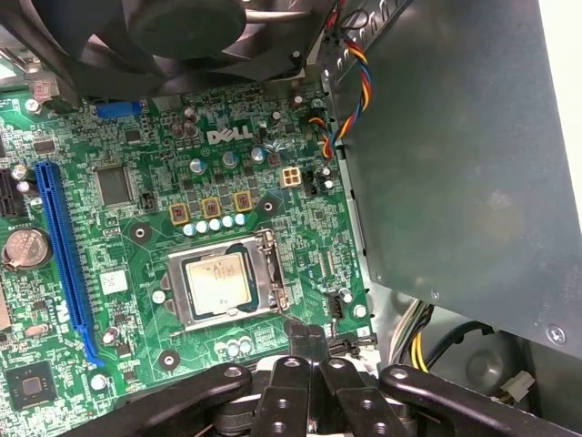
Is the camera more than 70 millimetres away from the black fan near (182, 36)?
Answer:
Yes
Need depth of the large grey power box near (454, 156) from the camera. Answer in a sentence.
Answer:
The picture puts the large grey power box near (454, 156) at a depth of 134 millimetres.
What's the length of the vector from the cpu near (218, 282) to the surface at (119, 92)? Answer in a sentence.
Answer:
The vector from the cpu near (218, 282) to the surface at (119, 92) has a length of 110 millimetres.
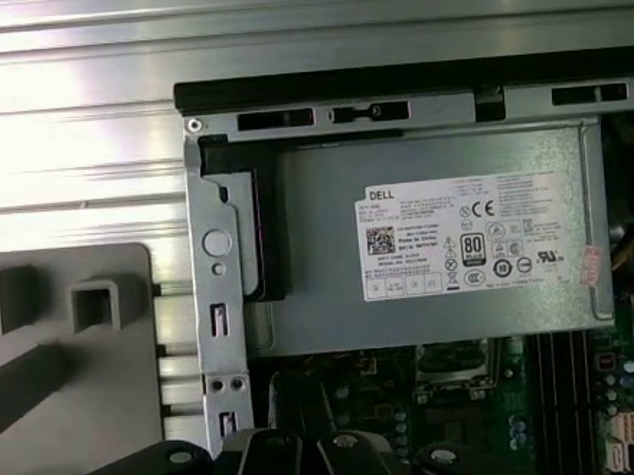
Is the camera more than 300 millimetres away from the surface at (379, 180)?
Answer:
No
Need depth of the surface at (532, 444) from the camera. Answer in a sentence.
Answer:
The picture puts the surface at (532, 444) at a depth of 368 millimetres.
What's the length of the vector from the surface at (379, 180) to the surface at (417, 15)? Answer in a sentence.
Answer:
The vector from the surface at (379, 180) to the surface at (417, 15) has a length of 198 millimetres.
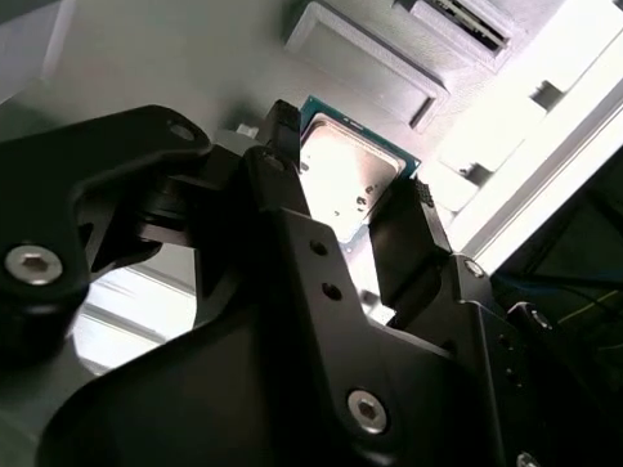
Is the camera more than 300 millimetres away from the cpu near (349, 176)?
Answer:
No
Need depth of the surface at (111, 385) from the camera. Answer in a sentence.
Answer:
The picture puts the surface at (111, 385) at a depth of 62 millimetres.
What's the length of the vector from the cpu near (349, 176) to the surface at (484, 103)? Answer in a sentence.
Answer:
The vector from the cpu near (349, 176) to the surface at (484, 103) has a length of 81 millimetres.
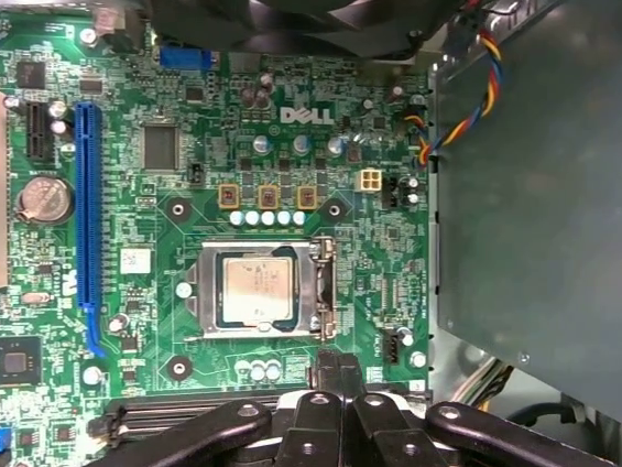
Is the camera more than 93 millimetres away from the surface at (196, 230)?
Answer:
Yes
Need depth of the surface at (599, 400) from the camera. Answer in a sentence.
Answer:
The picture puts the surface at (599, 400) at a depth of 125 millimetres.
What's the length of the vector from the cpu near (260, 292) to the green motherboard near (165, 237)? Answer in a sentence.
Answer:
The vector from the cpu near (260, 292) to the green motherboard near (165, 237) has a length of 52 millimetres.
